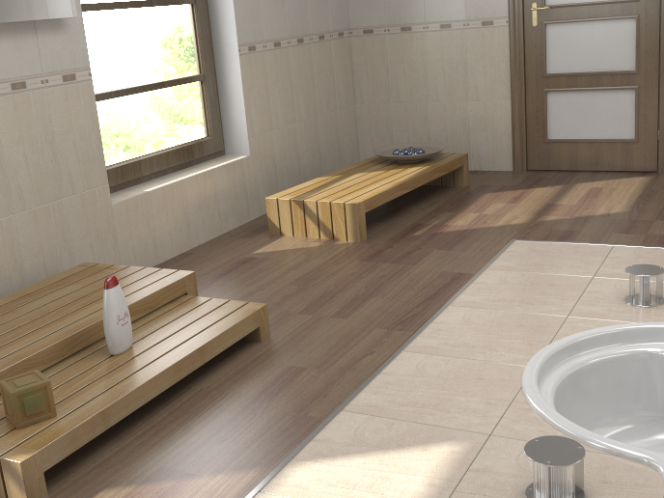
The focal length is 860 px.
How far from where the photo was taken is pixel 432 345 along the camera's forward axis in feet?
10.5

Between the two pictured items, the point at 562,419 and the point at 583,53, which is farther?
the point at 583,53

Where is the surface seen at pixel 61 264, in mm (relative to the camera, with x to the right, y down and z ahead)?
(-1251, 73, 3943)

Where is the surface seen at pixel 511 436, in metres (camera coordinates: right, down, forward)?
(0.53, 0.55, 2.51)

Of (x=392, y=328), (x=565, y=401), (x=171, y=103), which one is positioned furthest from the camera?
(x=171, y=103)

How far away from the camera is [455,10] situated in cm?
597

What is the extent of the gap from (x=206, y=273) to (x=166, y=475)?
76.7 inches

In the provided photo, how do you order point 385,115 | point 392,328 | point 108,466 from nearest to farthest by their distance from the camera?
point 108,466, point 392,328, point 385,115

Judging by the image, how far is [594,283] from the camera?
3.72 metres

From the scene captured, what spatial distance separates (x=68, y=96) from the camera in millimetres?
3917

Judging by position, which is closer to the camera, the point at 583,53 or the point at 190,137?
the point at 190,137

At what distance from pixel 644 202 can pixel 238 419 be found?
3159 mm

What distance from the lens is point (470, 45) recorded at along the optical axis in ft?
19.6

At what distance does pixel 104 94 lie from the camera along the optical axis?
172 inches

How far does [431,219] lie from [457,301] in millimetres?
1407

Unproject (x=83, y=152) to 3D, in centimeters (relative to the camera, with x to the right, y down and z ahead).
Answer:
(-117, -46, 403)

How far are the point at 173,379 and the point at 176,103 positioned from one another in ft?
7.93

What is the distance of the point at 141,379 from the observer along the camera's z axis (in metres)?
2.78

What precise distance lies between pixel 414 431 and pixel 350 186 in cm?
261

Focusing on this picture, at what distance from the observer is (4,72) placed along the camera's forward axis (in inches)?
141

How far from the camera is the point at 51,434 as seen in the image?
2.46m

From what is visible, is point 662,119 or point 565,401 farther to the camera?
point 662,119

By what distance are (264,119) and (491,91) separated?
1.68 m
